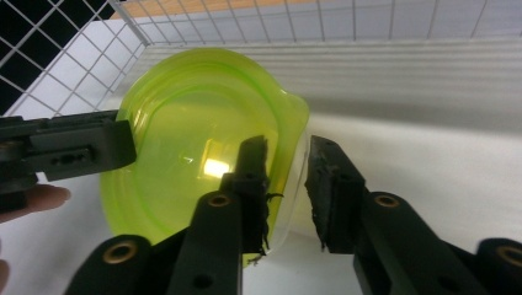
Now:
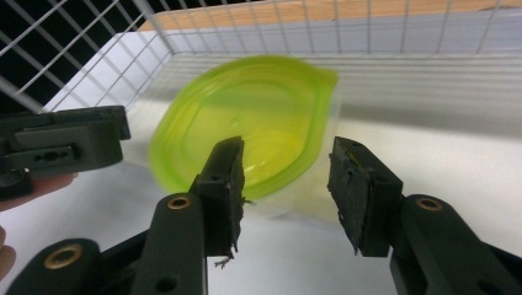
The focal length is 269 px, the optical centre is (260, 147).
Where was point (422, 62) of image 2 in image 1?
[412, 48]
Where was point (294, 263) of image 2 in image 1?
[279, 276]
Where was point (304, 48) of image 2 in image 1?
[285, 35]
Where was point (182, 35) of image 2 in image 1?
[153, 23]
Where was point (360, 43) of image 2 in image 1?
[345, 28]
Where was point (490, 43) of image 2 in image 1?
[485, 25]
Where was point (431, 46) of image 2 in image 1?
[422, 29]
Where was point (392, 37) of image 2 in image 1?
[379, 21]
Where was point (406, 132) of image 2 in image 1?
[396, 129]
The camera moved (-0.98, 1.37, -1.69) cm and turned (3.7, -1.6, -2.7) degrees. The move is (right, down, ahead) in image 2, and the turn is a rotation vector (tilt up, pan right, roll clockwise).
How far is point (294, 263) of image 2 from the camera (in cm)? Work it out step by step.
Match in image 1: (279, 276)
Lens distortion: small
With the camera's turn undone = (279, 276) rotated by (-3.7, 1.6, 2.7) degrees = (281, 299)
Disparity in y = 299 − 263 = 36 px
Pixels from centre = 299 − 147 = 152 px
Depth = (focal length × move down − pixels from centre × move ahead) / disparity = (269 × 1.37 − 152 × (-1.69)) / 36 = (368.53 − (-256.88)) / 36 = 625.41 / 36 = 17.4 cm
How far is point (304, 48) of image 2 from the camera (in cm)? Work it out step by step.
Match in image 1: (285, 35)
Lens distortion: small
With the camera's turn undone = (285, 35) rotated by (-3.7, 1.6, 2.7) degrees = (297, 56)
Disparity in y = 56 − 48 = 8 px, too small to triangulate
Estimated depth ≈ 26.4 cm
